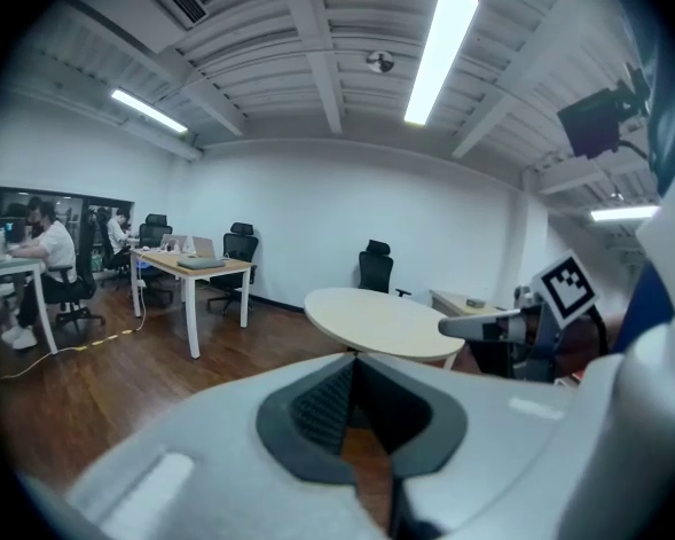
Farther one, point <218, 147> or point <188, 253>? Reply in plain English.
In this photo, of point <218, 147> and point <188, 253>, the more distant one is point <218, 147>.
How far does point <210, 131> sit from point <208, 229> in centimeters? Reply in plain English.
The real-world distance between point <208, 229> and point <210, 131> is approximately 176 centimetres.
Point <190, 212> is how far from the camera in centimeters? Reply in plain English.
From the viewpoint of this photo, point <190, 212> is 240 centimetres away.
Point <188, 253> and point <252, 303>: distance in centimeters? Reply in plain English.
distance from point <188, 253> to point <252, 303> is roughly 115 centimetres
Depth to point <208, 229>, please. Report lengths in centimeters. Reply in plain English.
In this image, the depth of point <208, 229> is roughly 238 centimetres.
